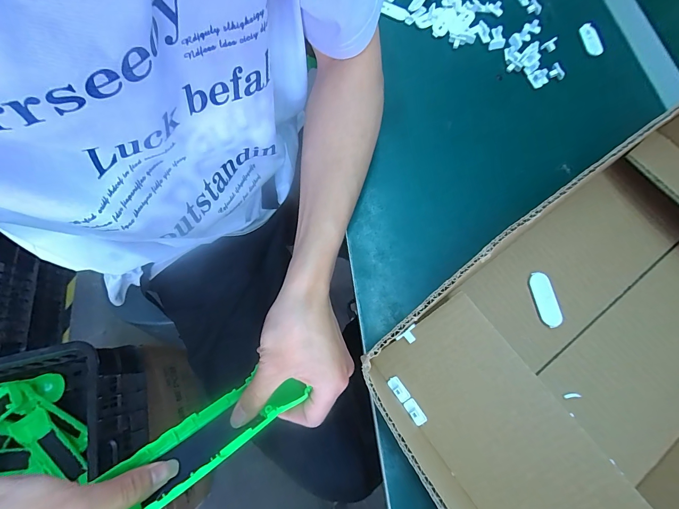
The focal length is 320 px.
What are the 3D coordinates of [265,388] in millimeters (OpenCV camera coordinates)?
(-57, 104, 250)

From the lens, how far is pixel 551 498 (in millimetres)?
235

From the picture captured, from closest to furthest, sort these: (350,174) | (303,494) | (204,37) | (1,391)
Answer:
(204,37) → (350,174) → (1,391) → (303,494)

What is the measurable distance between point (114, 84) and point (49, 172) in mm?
80

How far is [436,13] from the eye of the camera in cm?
41.9

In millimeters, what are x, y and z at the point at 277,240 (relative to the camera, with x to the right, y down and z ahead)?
(-83, -18, 432)

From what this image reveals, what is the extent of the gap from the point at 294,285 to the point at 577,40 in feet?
1.566

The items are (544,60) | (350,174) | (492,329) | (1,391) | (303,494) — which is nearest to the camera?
(492,329)

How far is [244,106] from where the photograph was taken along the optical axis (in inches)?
10.48

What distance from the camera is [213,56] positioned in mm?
224

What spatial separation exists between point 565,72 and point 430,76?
0.517 feet

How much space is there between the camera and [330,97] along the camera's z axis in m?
0.298

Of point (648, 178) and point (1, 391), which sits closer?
point (648, 178)

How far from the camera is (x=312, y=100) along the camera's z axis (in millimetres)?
314

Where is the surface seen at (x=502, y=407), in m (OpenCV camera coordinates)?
(0.127, 0.120, 0.252)

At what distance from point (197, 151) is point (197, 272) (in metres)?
0.172

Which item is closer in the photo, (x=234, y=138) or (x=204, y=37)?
(x=204, y=37)

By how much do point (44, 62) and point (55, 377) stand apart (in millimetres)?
685

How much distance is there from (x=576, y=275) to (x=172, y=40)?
38.4 centimetres

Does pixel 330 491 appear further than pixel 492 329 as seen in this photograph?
Yes

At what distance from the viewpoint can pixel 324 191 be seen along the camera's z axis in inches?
11.16

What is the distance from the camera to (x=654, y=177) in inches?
11.62

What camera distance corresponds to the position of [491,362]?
0.840 ft
